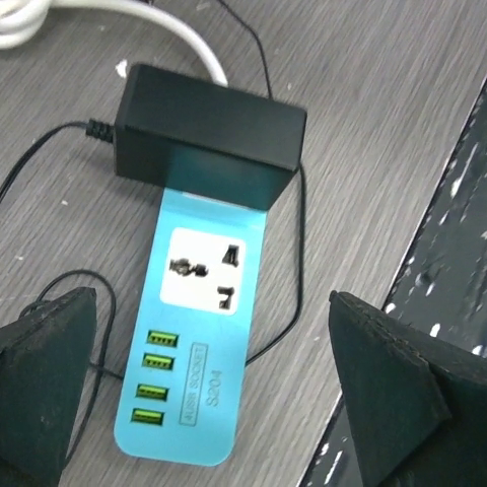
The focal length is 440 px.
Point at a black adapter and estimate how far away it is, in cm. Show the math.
Location: (208, 139)
Edge pixels: (116, 116), (299, 162)
Span in the image = √((299 - 116)² + (162 - 116)²) = 189 px
True span ≈ 6.9 cm
Depth = focal length · true span / span in the image = 440 · 6.9 / 189 = 16.1 cm
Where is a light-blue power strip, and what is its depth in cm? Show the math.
Location: (176, 423)
Edge pixels: (168, 461), (220, 202)
Span in the image = √((220 - 168)² + (461 - 202)²) = 264 px
True span ≈ 10.9 cm
Depth = focal length · true span / span in the image = 440 · 10.9 / 264 = 18.2 cm
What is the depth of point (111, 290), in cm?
21.3
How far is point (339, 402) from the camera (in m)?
0.224
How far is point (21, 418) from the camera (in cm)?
9.2
